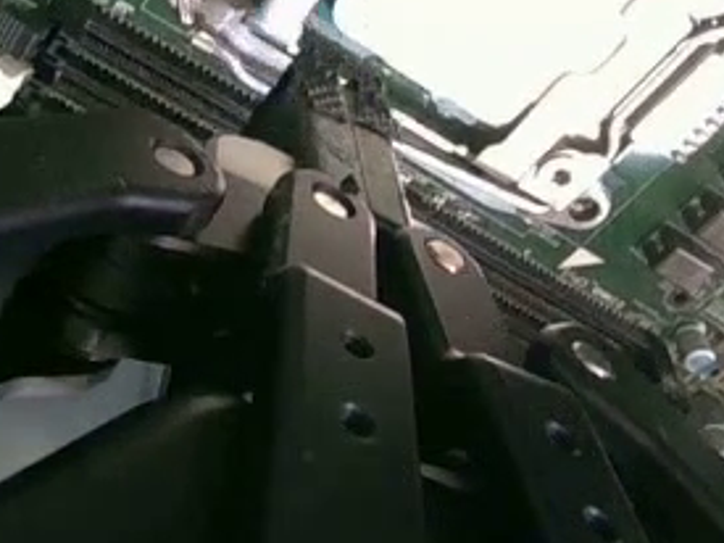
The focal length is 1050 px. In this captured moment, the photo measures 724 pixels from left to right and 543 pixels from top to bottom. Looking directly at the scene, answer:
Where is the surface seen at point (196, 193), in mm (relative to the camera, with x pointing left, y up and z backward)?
(17, 8, -107)

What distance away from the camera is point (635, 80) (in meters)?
0.18

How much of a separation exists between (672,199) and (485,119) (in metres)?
0.04

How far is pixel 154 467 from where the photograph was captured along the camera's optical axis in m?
0.08

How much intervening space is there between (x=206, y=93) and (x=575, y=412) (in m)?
0.10

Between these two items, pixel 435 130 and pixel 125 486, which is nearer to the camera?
pixel 125 486

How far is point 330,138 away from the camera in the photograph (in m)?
0.14

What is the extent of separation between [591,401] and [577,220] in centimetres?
9.5

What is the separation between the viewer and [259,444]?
0.264ft

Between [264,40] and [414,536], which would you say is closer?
[414,536]

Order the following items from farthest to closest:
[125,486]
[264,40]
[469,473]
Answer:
[264,40], [469,473], [125,486]

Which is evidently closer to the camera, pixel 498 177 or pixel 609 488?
pixel 609 488

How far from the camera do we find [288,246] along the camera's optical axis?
10.7 cm

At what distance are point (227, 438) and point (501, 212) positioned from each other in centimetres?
12.6

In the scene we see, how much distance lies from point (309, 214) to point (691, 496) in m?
0.05

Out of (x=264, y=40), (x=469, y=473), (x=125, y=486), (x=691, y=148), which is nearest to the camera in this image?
(x=125, y=486)

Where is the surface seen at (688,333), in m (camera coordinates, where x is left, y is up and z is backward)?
(-0.066, -0.012, -0.222)

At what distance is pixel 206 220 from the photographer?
111 millimetres

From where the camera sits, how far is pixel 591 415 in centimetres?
11.4

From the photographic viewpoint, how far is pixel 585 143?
0.19 meters

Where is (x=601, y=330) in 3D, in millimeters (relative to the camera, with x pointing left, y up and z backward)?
(-47, -11, -217)

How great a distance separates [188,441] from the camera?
0.08 m

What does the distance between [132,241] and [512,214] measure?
0.366 ft
